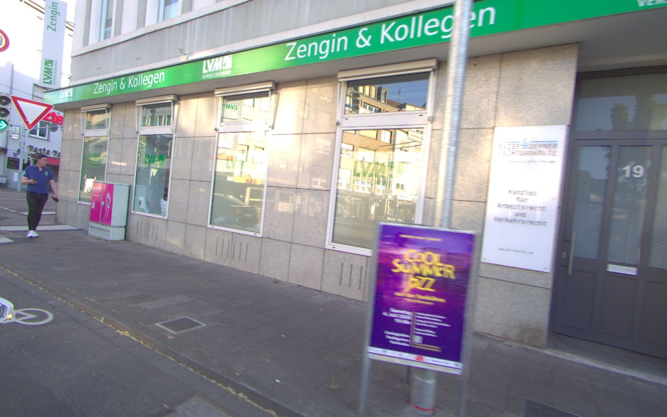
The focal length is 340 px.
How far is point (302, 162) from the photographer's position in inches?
220

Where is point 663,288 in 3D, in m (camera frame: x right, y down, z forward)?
(3.65, 0.75, 3.81)

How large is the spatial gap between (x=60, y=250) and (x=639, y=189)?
9.33m

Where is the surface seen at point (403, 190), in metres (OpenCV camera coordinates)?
(0.93, -0.36, 4.68)

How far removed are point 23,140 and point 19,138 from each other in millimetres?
3196

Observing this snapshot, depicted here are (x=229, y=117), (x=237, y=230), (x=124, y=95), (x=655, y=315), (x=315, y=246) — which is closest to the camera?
(x=655, y=315)

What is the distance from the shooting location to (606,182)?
4.12m

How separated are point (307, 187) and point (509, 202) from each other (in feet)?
9.56

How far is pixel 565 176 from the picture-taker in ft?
12.2

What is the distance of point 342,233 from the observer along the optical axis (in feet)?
17.9

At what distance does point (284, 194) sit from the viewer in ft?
18.9

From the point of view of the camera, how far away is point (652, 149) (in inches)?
154

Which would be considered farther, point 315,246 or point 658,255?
point 315,246

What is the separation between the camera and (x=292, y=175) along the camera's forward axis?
5.70 metres

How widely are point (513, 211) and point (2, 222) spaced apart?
12.5m

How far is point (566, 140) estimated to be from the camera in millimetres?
3731

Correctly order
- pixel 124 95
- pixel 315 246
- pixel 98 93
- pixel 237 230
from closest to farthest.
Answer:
1. pixel 315 246
2. pixel 237 230
3. pixel 124 95
4. pixel 98 93

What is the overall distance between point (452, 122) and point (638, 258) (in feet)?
10.9

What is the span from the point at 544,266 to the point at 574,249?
0.66m

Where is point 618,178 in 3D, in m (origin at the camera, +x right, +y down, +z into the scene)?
(3.35, -0.45, 4.05)

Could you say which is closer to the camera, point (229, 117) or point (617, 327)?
point (617, 327)

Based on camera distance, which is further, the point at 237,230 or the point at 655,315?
the point at 237,230

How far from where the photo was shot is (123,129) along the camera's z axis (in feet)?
33.8
